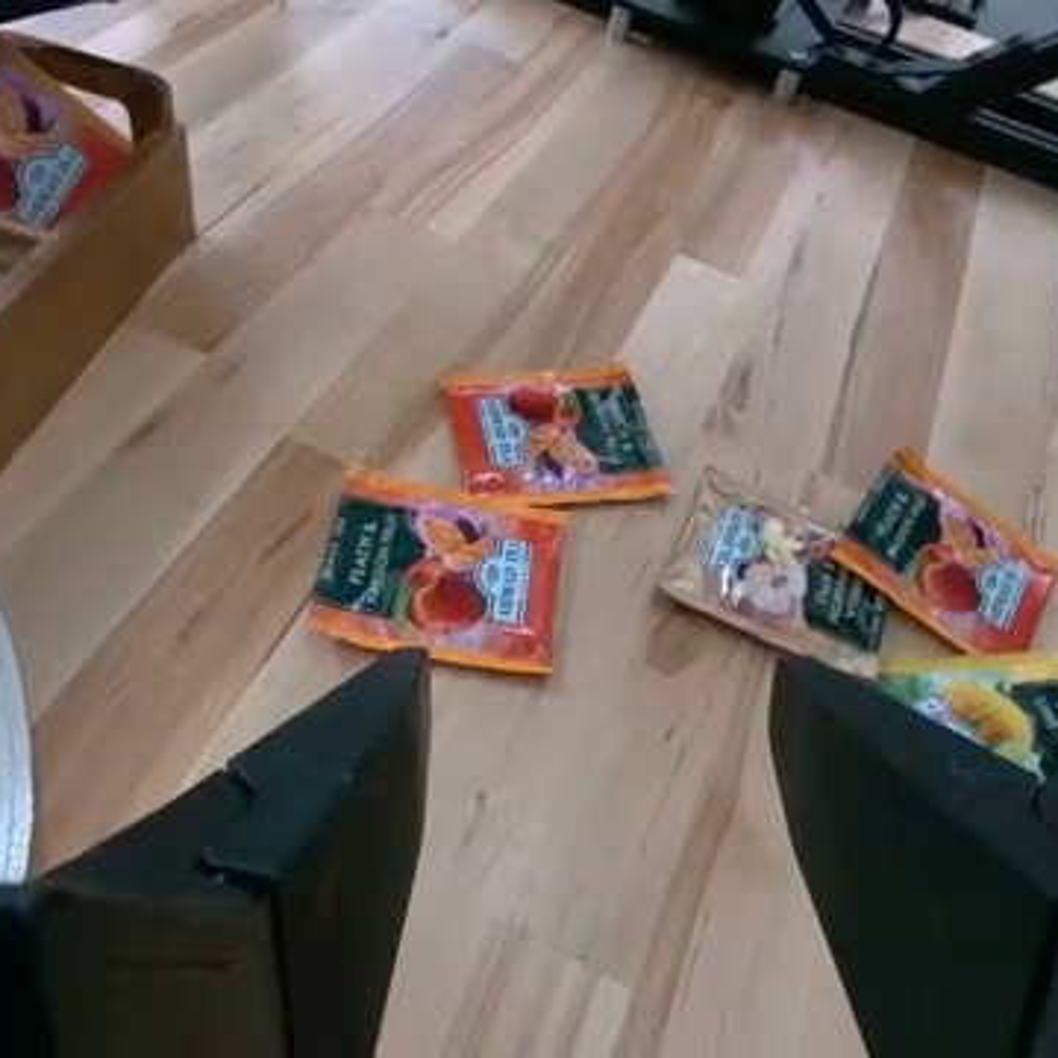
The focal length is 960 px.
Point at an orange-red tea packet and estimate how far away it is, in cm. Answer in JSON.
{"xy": [442, 568], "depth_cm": 30.6}
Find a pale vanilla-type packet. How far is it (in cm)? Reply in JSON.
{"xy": [753, 571], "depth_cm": 32.6}
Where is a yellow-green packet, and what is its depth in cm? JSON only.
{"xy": [1009, 700], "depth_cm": 31.2}
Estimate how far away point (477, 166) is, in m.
0.458
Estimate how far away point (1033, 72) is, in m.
0.513
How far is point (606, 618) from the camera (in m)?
0.311
